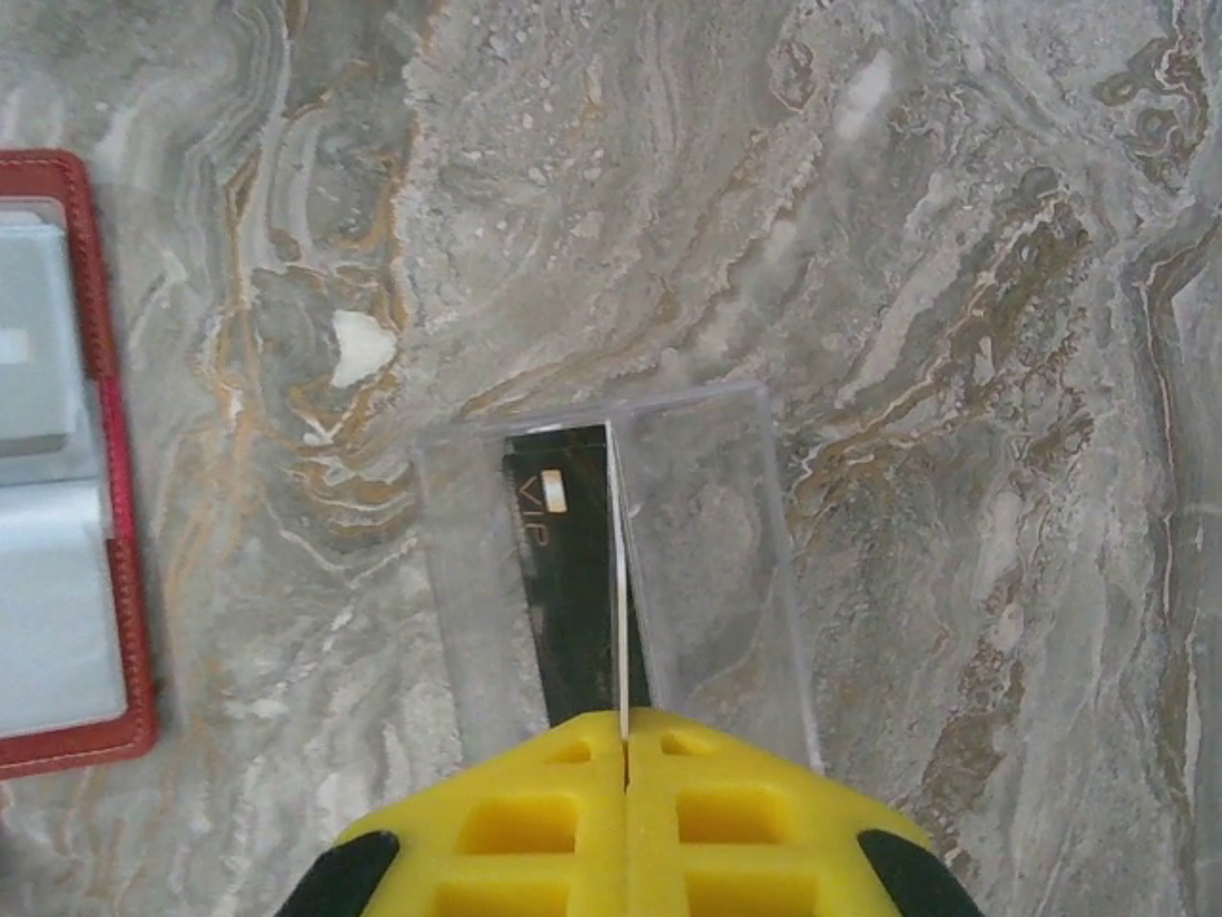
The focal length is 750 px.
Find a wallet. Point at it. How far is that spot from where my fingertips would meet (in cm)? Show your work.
Where the fingertips would meet: pixel (621, 742), depth ≈ 9.3 cm
Wallet: pixel (79, 705), depth ≈ 19.2 cm
Ahead = object depth - fingertip depth = 19.2 - 9.3 = 9.9 cm
Right of the fingertips ≈ -14.0 cm
Down from the fingertips ≈ 2.9 cm
Distance = sqrt(ahead^2 + right^2 + down^2) = sqrt(9.9^2 + (-14.0)^2 + 2.9^2) = 17.4 cm
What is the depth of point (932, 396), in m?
0.251
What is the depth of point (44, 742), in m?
0.190
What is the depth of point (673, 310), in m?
0.231
